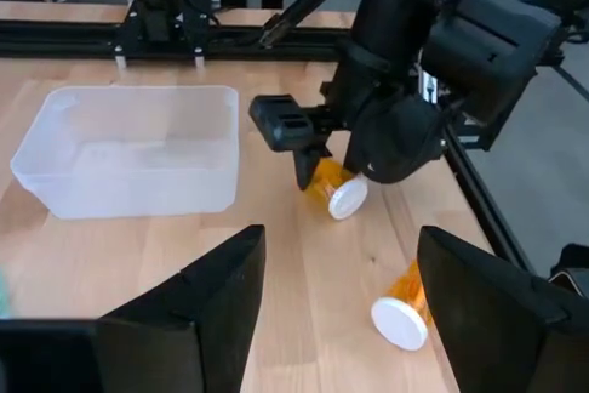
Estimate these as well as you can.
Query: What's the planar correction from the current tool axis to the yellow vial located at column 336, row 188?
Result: 1.7 cm right, 8.0 cm down
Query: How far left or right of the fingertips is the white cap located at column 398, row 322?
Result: 5.8 cm right
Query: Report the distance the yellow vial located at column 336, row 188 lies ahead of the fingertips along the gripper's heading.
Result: 24.9 cm
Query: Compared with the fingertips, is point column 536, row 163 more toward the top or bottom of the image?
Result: top
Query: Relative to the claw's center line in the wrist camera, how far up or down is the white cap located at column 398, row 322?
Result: 14.6 cm down
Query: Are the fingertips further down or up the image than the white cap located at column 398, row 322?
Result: up
